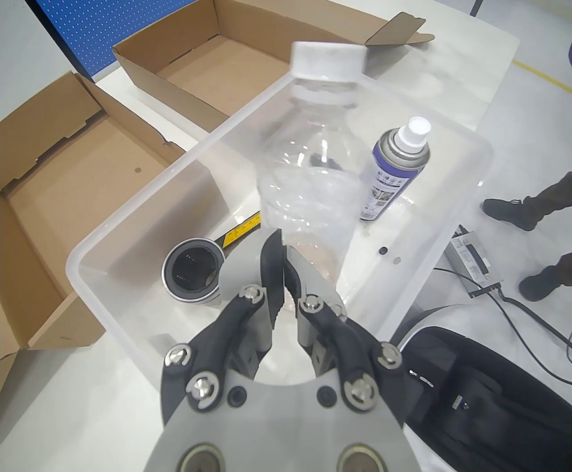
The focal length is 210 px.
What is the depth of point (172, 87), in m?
0.260
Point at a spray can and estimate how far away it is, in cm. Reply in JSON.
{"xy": [402, 154], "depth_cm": 15.8}
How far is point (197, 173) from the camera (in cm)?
18.5
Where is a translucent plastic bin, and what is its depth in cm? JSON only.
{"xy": [114, 269], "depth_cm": 17.5}
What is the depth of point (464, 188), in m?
0.169
